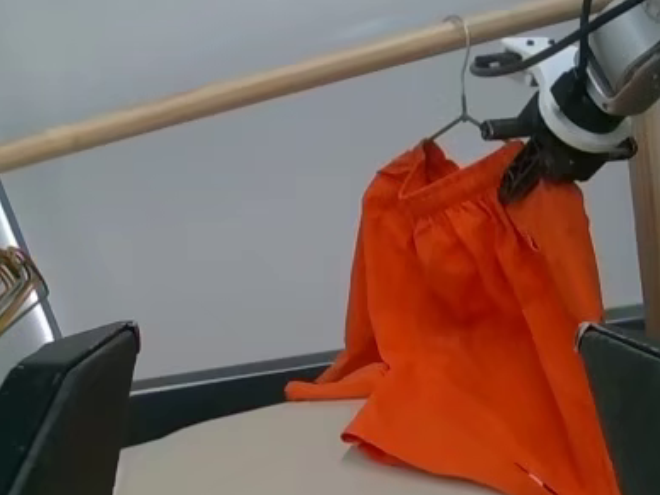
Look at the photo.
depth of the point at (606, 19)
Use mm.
Depth: 424 millimeters.
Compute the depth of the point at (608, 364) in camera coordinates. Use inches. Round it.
The camera is 4 inches from the point at (608, 364).
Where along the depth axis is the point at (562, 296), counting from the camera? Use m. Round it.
Its depth is about 0.54 meters.
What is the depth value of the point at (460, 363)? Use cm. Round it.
It's 61 centimeters away.
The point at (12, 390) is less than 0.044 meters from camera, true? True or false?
false
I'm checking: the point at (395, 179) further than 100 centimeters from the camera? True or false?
false
